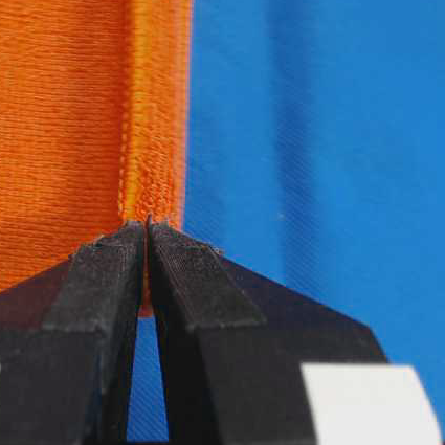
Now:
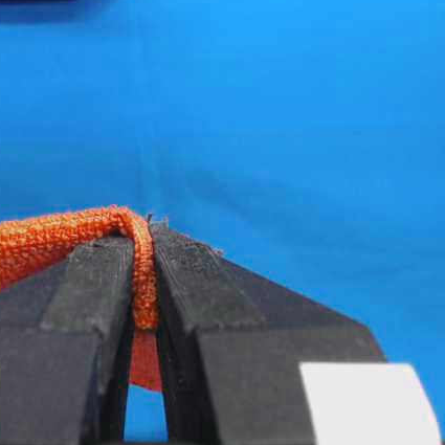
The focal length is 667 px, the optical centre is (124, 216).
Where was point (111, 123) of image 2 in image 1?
out of view
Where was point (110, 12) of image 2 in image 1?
out of view
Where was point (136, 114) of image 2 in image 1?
out of view
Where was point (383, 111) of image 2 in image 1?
out of view
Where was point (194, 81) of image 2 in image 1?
out of view
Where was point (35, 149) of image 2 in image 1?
out of view
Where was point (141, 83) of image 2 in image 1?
out of view
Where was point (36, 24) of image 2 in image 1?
out of view
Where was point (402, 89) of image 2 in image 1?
out of view
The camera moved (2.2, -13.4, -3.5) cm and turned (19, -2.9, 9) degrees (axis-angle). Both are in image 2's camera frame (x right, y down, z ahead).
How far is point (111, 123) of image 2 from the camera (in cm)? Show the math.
Same point in image 1: out of view, so can't triangulate
Estimated depth ~ 38.0 cm
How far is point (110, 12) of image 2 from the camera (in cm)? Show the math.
Same point in image 1: out of view, so can't triangulate
Estimated depth ~ 42.5 cm
